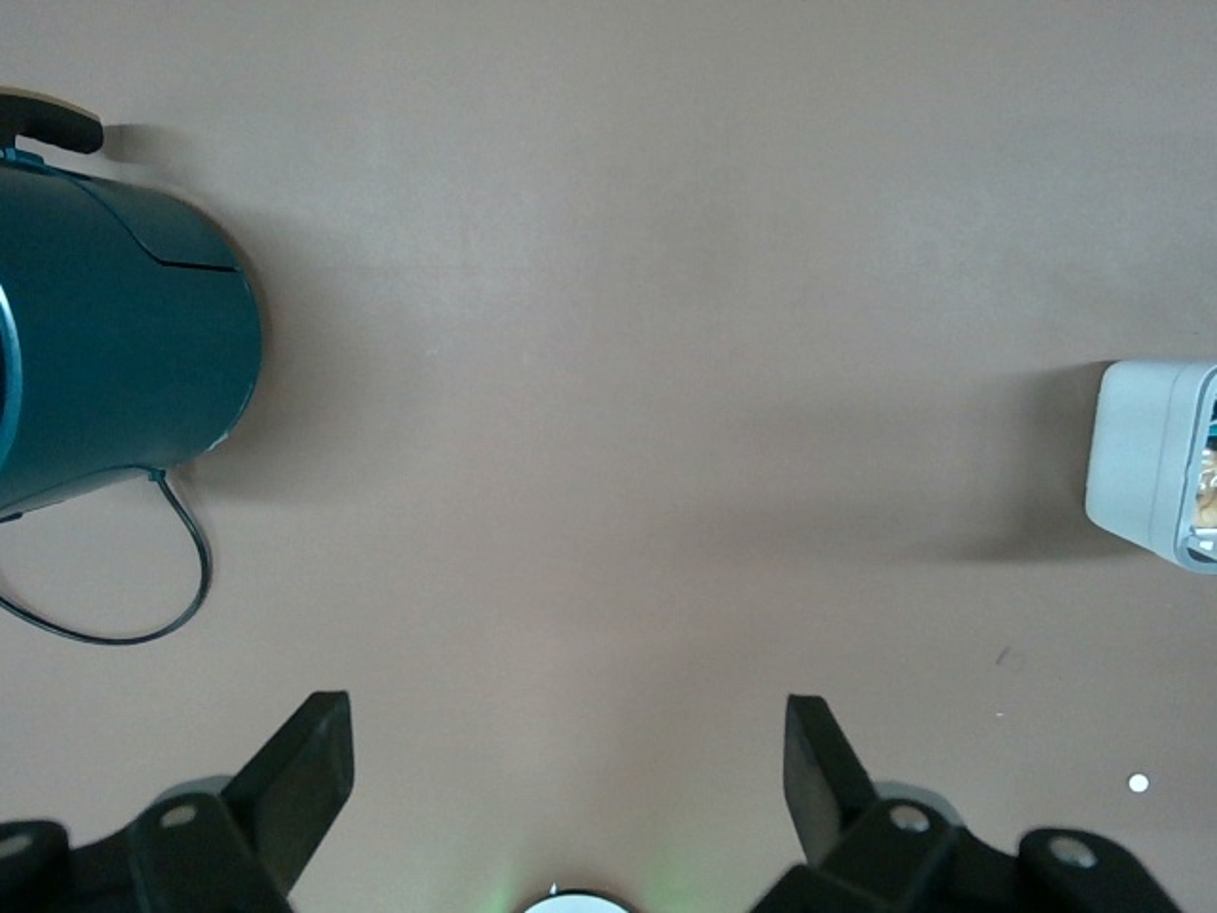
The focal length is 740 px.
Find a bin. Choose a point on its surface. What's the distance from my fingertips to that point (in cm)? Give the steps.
Where the fingertips would meet: pixel (568, 743), depth ≈ 16.4 cm
Bin: pixel (1151, 485), depth ≈ 53.6 cm
Ahead = object depth - fingertip depth = 53.6 - 16.4 = 37.2 cm
Right of the fingertips ≈ 40.4 cm
Down from the fingertips ≈ -4.7 cm
Total distance = √(ahead² + right² + down²) = √(37.2² + 40.4² + (-4.7)²) = 55.1 cm
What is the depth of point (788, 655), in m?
0.659
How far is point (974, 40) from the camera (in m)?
0.558
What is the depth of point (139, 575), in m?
0.654
